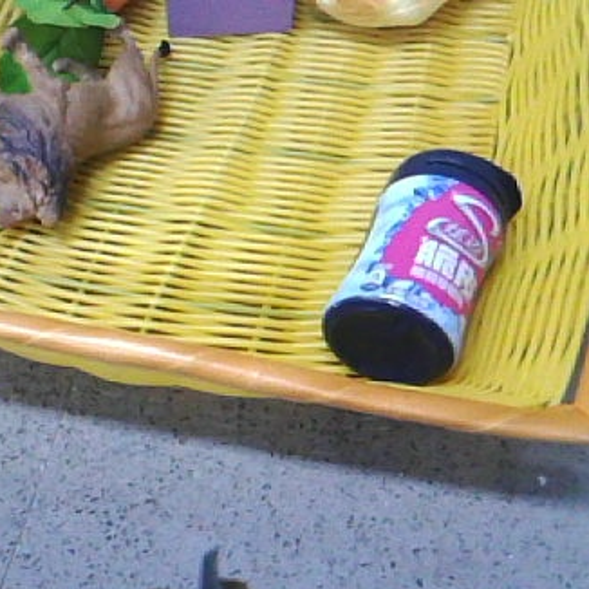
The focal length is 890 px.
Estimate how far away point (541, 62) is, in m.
0.387
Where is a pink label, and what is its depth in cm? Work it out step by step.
Position in the image: (443, 248)
Endpoints: (409, 218), (489, 264)
Apparent span = sqrt((489 - 409)^2 + (264 - 218)^2) = 92 px
True span: about 3.4 cm
Distance = focal length * true span / apparent span = 890 * 3.4 / 92 = 32.9 cm
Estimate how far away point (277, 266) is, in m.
0.361
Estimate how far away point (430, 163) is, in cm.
32.4
